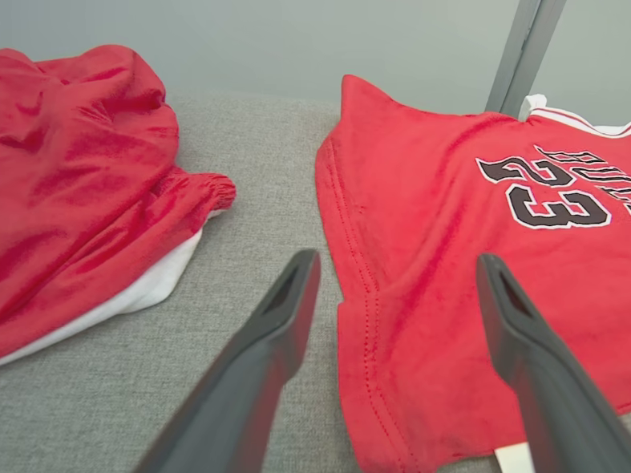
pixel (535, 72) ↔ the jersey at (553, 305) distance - 60 centimetres
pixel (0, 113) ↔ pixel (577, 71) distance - 76 centimetres
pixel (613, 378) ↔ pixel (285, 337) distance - 17 centimetres
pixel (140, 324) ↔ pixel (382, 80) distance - 59 centimetres
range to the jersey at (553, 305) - 18 centimetres
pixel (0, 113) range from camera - 25 centimetres
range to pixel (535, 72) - 62 centimetres
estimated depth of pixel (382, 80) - 65 centimetres
